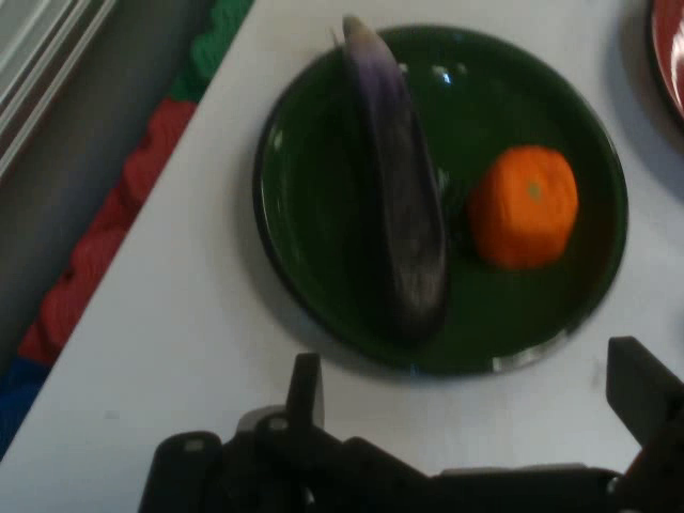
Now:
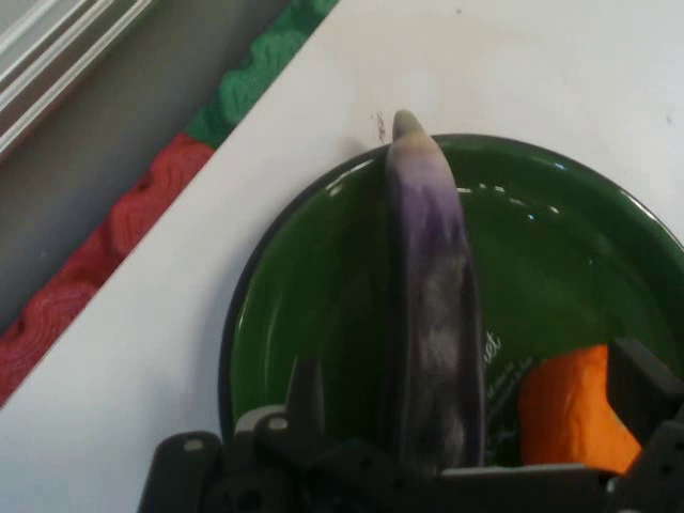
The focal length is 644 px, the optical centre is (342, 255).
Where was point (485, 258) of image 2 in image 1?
[429, 117]
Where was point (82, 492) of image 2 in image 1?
[176, 319]
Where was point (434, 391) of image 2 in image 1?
[405, 199]
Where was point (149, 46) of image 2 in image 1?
[129, 21]
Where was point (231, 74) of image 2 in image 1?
[198, 38]
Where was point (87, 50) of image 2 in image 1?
[85, 29]
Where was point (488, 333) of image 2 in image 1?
[438, 169]
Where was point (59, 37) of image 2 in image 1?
[64, 20]
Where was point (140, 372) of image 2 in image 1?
[196, 236]
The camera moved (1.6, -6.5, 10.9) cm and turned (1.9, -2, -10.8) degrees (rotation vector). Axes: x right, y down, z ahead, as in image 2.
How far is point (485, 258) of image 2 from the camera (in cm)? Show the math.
Match in image 1: (429, 117)
Lens distortion: small
Without the rotation = (429, 117) rotated by (-1.9, 2, 10.8) degrees = (474, 159)
Parallax in y = 159 - 258 = -99 px
Pixels from centre = 159 - 255 = -96 px
Depth = (focal length · move down - pixels from centre · move ahead) / parallax = (644 · (-6.5) - (-96) · 10.9) / (-99) = (-4186 - (-1046.4)) / (-99) = -3139.6 / (-99) = 31.7 cm
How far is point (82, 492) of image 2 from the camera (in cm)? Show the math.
Match in image 1: (176, 319)
Lens distortion: small
Without the rotation = (176, 319) rotated by (-1.9, 2, 10.8) degrees = (188, 310)
Parallax in y = 310 - 492 = -182 px
Pixels from centre = 310 - 255 = 55 px
Depth = (focal length · move down - pixels from centre · move ahead) / parallax = (644 · (-6.5) - 55 · 10.9) / (-182) = (-4186 - 599.5) / (-182) = -4785.5 / (-182) = 26.3 cm
